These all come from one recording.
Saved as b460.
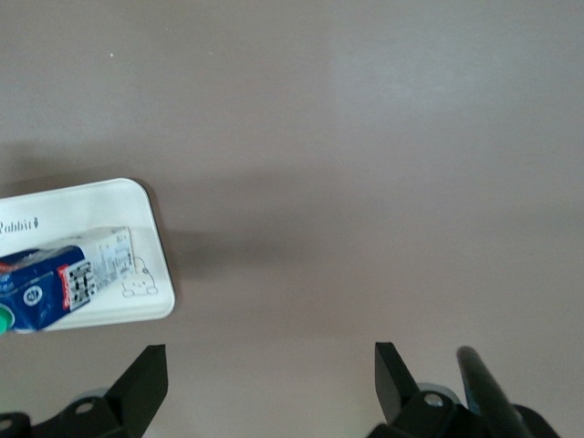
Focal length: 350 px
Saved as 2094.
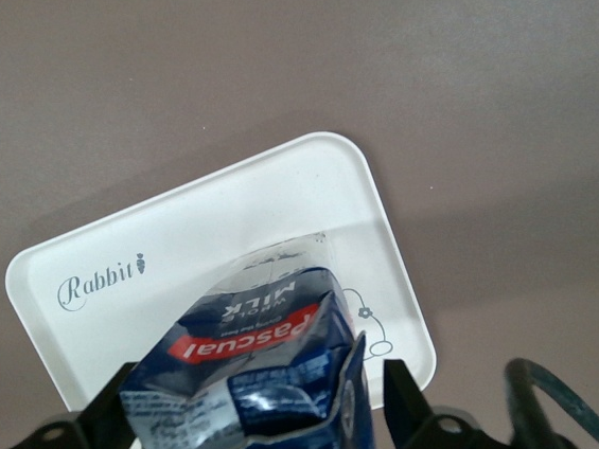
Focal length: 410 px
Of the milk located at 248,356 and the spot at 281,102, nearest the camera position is the milk located at 248,356.
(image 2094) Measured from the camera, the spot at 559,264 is 309 mm away.
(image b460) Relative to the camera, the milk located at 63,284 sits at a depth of 383 mm.
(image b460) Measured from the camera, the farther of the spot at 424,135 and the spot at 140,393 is the spot at 424,135.
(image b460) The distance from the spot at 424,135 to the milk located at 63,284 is 461 mm.
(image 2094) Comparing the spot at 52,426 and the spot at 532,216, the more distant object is the spot at 532,216.
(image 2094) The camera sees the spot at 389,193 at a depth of 307 mm.
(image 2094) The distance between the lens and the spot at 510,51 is 282 mm.
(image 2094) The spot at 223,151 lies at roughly 308 mm from the camera.
